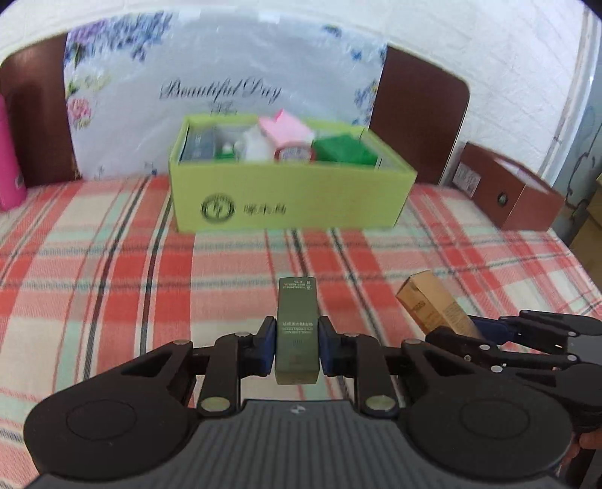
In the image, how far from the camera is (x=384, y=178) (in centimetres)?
30.3

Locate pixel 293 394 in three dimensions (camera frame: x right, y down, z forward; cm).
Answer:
(-0.2, 10.5, 19.2)

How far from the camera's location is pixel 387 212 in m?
0.34

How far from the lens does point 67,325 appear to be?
0.18m

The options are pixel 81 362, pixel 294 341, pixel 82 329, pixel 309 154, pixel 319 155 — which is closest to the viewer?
pixel 294 341

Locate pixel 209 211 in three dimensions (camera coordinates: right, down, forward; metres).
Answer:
(-0.092, -0.046, 0.282)

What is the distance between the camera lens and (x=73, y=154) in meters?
0.32

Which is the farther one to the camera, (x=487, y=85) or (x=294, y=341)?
(x=487, y=85)

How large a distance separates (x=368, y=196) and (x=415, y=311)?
0.538 feet

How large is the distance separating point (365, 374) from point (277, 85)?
39.4cm

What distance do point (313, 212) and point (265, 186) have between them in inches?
2.73

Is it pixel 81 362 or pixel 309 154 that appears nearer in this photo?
pixel 81 362

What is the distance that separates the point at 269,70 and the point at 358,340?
14.84 inches

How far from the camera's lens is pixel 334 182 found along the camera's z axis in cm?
29.3

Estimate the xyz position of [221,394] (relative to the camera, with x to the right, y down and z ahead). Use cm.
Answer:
(-2.0, 3.7, 6.5)

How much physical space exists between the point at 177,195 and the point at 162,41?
0.23 meters

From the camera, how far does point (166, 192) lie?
0.35m

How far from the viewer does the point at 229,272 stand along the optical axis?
268 millimetres

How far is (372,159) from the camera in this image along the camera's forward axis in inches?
12.83

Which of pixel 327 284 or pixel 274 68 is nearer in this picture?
pixel 327 284

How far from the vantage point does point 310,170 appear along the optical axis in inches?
10.80

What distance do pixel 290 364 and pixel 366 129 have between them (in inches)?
15.94

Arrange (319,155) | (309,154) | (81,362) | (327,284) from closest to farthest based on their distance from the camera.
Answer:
(81,362)
(327,284)
(309,154)
(319,155)
